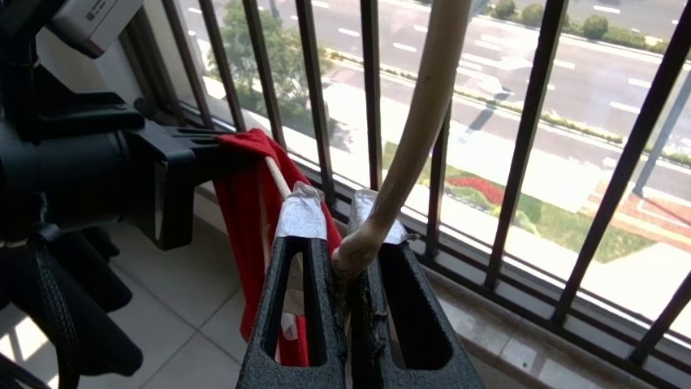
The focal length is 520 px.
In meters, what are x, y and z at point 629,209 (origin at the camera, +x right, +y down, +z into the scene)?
(0.388, 0.023, 0.760)

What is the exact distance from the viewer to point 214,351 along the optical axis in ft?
4.416

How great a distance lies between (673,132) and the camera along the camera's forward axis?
65.7cm

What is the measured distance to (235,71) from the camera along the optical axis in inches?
46.68

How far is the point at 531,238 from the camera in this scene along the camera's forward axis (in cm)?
92.4

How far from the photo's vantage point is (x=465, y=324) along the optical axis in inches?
39.50

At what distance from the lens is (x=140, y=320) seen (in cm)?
143.7

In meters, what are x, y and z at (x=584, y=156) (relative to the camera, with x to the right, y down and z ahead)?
(0.324, -0.051, 0.755)

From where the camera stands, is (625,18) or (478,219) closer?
(625,18)

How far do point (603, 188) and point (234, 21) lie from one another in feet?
2.432

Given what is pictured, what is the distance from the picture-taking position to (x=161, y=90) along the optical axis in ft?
4.665

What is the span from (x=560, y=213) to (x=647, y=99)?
257 millimetres

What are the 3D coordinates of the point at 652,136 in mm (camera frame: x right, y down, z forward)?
(366, -68, 671)

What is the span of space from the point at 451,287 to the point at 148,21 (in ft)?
3.047

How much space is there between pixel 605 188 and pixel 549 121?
0.124m

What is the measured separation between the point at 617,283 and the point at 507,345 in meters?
0.219

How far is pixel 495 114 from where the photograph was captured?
807mm

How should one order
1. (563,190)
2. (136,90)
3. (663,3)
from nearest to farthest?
(663,3) → (563,190) → (136,90)

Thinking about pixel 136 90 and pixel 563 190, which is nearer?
pixel 563 190

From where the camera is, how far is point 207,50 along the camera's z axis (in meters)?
1.208

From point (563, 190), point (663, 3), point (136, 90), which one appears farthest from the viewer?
point (136, 90)

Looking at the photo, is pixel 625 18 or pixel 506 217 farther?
pixel 506 217

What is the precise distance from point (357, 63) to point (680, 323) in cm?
65.1
